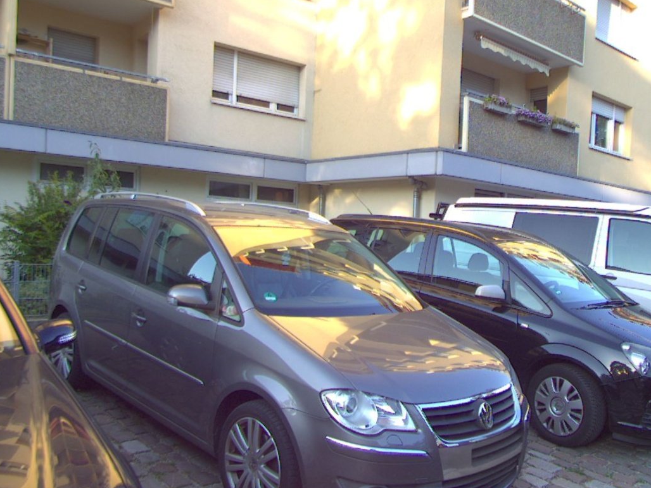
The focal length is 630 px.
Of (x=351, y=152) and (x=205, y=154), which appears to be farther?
(x=351, y=152)

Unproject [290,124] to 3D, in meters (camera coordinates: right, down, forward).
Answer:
(-0.82, -2.70, 14.84)

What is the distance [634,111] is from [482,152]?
848 cm

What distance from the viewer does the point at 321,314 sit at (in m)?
3.48

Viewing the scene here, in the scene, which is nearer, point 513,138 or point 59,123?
point 59,123

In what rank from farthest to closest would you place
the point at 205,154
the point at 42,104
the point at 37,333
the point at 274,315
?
the point at 205,154 → the point at 42,104 → the point at 274,315 → the point at 37,333

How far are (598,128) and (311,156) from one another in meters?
7.90

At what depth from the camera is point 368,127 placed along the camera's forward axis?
1381 centimetres

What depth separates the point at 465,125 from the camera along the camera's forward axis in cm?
1234

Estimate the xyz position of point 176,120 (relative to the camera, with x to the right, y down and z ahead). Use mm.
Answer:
(-3078, -2460, 13141)

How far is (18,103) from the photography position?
1103cm

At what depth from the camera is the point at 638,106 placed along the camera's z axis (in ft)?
58.7

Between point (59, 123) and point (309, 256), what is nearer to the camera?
point (309, 256)

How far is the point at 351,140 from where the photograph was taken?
14.2 metres

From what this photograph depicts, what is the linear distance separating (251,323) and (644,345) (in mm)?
2956

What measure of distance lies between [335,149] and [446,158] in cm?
384

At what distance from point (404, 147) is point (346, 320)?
9946 mm

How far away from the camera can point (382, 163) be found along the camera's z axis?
1249cm

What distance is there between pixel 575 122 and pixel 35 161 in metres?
11.6

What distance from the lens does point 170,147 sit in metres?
12.4

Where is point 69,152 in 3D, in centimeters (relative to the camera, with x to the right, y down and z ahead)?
(-452, -156, 1126)

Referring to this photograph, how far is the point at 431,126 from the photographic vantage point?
1241 cm

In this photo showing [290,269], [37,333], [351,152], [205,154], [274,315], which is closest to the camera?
[37,333]
